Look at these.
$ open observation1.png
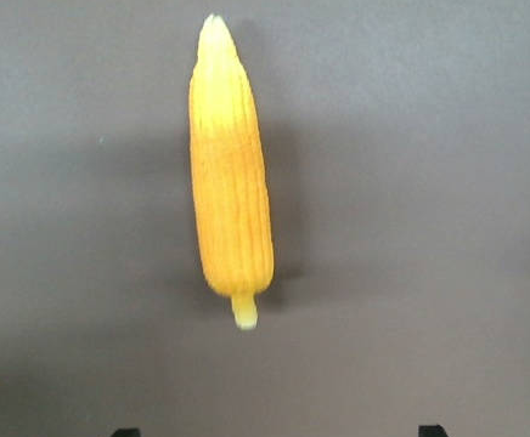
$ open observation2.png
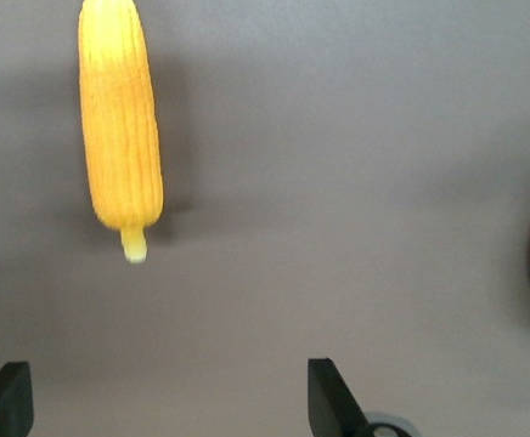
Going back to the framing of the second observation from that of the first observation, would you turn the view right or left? right
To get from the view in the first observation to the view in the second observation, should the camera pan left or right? right
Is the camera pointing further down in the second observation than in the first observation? yes
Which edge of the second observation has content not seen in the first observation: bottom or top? bottom
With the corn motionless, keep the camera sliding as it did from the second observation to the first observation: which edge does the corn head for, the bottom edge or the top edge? the bottom edge
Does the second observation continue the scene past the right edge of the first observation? yes
